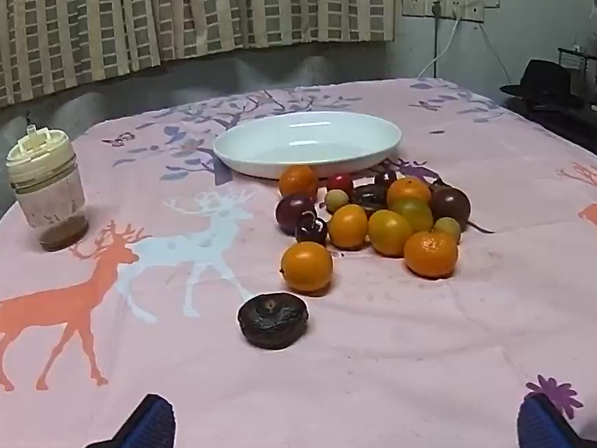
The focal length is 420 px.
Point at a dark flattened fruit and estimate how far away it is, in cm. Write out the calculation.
Location: (273, 319)
Edge pixels: (239, 325), (308, 318)
Span in the image = sqrt((308 - 239)^2 + (325 - 318)^2) = 69 px
True span ≈ 4.6 cm
Depth = focal length * true span / span in the image = 420 * 4.6 / 69 = 28.0 cm
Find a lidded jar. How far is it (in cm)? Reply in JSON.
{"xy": [46, 192], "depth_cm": 34.7}
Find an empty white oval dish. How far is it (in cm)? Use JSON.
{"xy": [307, 144], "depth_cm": 60.1}
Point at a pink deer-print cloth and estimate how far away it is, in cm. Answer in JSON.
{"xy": [282, 447], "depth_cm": 20.0}
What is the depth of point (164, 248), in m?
0.37
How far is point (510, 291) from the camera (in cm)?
31.1
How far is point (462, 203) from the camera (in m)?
0.39
